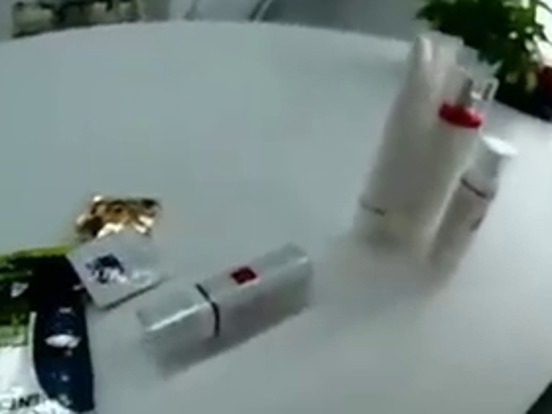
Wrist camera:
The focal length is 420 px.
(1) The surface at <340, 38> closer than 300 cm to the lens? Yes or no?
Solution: Yes
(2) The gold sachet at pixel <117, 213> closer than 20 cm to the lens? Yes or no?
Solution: No
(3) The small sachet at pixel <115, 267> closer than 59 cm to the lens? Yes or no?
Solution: Yes
